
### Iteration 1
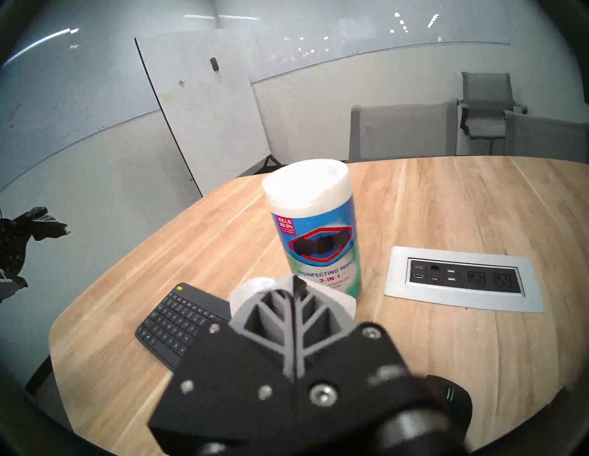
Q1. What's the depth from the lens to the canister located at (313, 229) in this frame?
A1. ~0.25 metres

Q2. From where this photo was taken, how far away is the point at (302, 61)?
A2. ~2.21 metres

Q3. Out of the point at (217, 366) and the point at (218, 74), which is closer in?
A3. the point at (217, 366)


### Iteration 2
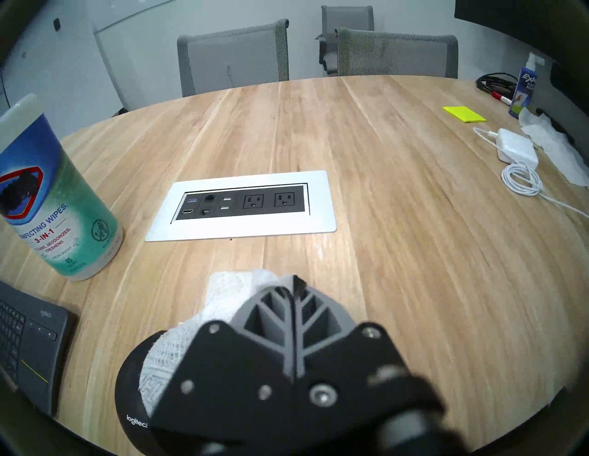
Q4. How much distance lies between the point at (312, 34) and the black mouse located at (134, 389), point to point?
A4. ~2.56 metres

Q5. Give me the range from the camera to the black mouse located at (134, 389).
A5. ~0.13 metres

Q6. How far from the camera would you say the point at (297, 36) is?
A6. ~1.87 metres

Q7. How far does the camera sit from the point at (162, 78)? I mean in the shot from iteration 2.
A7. ~2.05 metres

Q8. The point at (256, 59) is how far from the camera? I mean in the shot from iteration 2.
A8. ~0.74 metres

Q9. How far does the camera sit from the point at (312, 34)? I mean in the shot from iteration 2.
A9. ~1.86 metres

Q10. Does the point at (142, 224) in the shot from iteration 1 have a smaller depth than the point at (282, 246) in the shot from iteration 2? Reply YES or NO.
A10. NO

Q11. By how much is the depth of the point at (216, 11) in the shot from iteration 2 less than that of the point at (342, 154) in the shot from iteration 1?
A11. 0.96 metres

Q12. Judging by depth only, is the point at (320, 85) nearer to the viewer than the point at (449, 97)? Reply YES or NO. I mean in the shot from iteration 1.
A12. NO

